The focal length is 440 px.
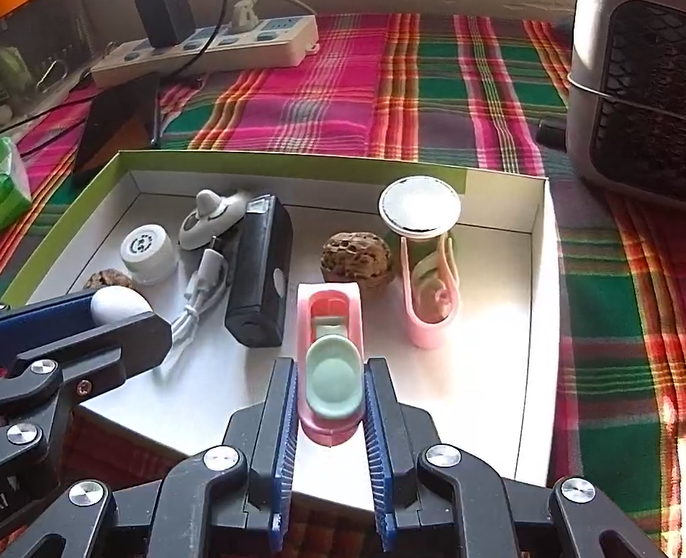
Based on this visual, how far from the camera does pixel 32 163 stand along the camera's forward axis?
330 millimetres

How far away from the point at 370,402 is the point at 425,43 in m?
0.37

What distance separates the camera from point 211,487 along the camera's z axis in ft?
0.23

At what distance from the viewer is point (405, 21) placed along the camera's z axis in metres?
0.41

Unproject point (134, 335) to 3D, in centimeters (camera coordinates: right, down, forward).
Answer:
(-6.4, 1.8, 12.4)

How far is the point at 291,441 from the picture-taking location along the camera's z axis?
0.307 ft

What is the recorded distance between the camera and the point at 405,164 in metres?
0.20

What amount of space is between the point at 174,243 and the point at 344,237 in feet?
0.35

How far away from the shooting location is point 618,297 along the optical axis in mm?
177

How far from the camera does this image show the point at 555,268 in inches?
5.75

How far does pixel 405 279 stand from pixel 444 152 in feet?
0.39

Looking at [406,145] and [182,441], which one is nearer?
[182,441]

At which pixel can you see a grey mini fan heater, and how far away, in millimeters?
[674, 94], 152 millimeters

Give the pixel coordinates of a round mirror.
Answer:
[420,206]

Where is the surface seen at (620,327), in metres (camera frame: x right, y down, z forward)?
(0.123, 0.023, 0.168)

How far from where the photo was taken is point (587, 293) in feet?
0.60

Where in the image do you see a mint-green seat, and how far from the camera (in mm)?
(332, 369), 111 mm

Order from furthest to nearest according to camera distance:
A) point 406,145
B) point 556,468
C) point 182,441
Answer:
point 406,145
point 182,441
point 556,468

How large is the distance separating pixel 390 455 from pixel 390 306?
0.11 m

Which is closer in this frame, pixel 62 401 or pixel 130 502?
pixel 130 502
